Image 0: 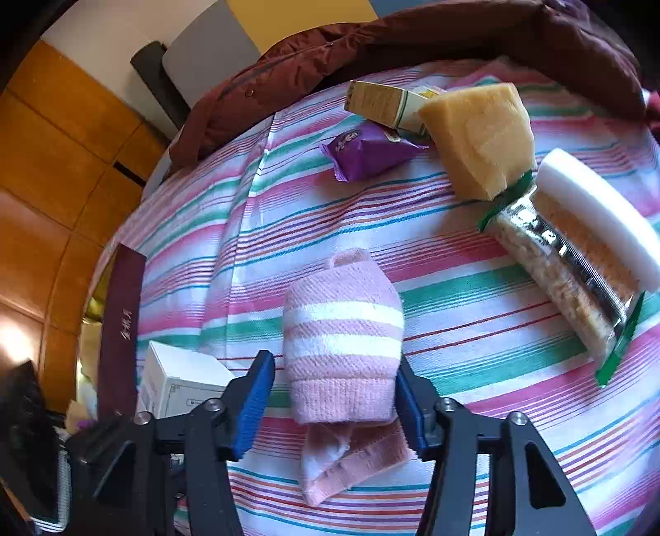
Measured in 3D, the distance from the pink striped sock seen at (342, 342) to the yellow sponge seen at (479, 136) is 4 in.
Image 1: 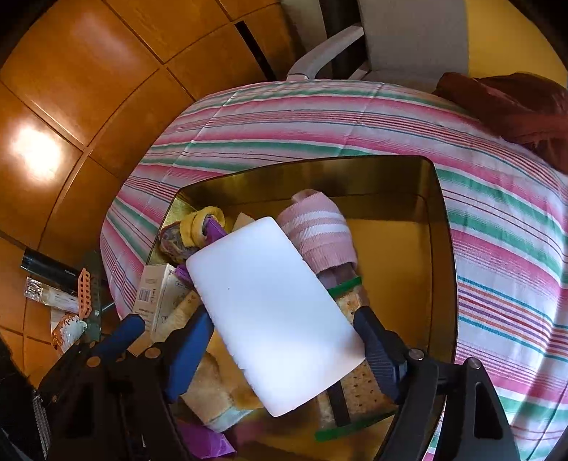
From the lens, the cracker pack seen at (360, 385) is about 4 in away.
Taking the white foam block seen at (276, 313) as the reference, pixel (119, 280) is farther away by 8 in.
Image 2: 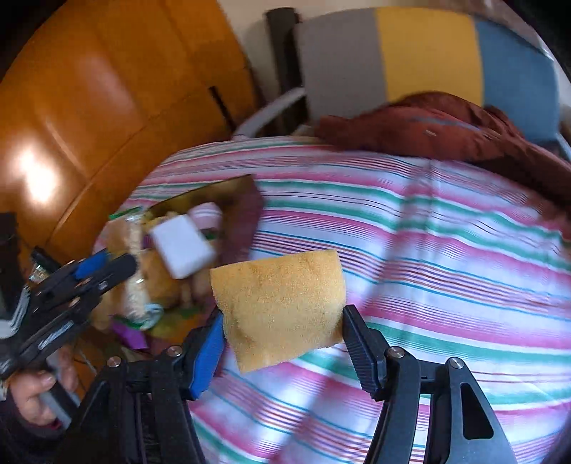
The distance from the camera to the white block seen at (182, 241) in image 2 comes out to 10 in.
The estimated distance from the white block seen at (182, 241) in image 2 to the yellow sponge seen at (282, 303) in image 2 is 8 in.
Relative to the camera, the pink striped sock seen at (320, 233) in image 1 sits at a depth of 6 in.
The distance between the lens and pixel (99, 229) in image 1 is 23 in.
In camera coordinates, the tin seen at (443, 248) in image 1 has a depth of 5 in.
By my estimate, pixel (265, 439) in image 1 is 5 in from the camera.
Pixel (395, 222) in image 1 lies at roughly 7 in from the camera.
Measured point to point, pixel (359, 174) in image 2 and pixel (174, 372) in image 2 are 13 in apart.
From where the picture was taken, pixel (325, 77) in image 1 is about 33 in away.
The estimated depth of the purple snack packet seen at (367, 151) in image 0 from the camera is 6 in.
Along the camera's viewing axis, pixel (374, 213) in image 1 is 7 in out.
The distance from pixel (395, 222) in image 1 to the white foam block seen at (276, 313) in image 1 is 5 in.
